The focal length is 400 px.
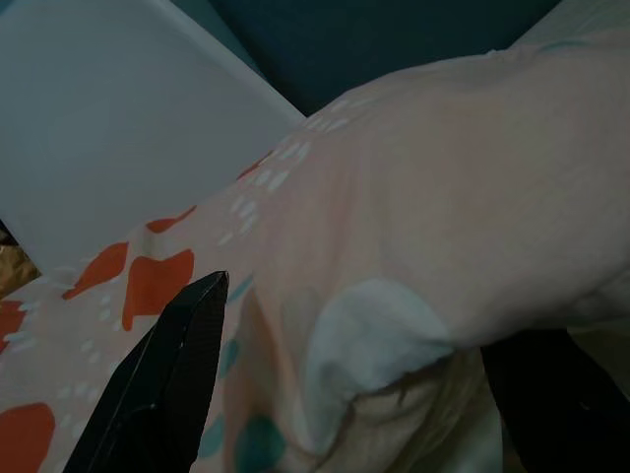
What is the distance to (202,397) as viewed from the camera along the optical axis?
0.281 ft

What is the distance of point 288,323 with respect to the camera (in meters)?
0.110

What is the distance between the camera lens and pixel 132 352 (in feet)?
0.260

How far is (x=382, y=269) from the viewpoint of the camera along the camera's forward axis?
7.8 centimetres

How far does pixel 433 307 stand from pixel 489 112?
39 millimetres

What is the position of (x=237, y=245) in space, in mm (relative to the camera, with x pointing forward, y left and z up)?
(171, 34, -6)

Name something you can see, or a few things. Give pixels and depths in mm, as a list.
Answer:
- pillow (394, 297): 70 mm

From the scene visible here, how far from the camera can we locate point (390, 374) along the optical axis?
0.253 ft

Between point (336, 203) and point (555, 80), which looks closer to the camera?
point (555, 80)

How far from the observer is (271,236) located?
130 mm

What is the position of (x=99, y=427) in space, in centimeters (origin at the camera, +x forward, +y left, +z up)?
(6.9, 3.7, -3.4)

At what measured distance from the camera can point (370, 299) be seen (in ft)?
0.240

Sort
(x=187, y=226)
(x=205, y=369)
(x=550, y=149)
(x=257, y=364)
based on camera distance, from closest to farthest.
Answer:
(x=550, y=149) < (x=205, y=369) < (x=257, y=364) < (x=187, y=226)

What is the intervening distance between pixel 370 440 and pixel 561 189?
0.240 feet

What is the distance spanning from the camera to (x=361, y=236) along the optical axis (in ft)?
0.301

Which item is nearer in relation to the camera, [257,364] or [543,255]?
[543,255]
